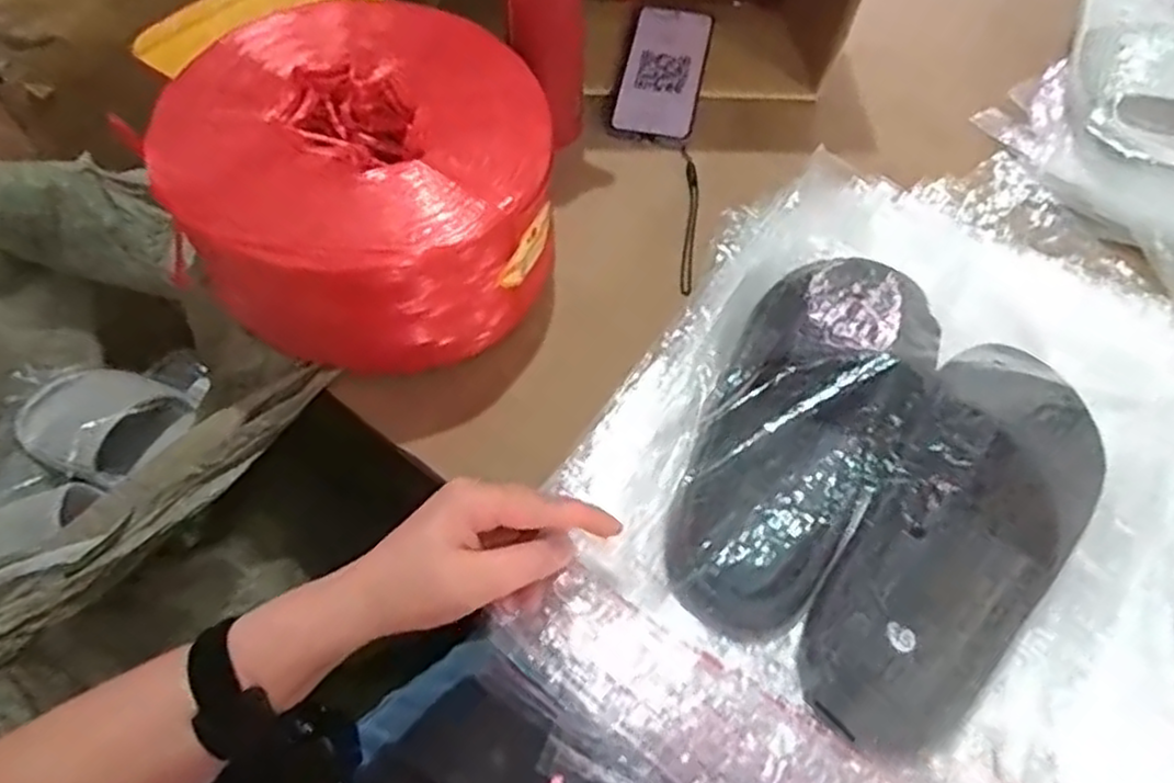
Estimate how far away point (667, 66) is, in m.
0.742
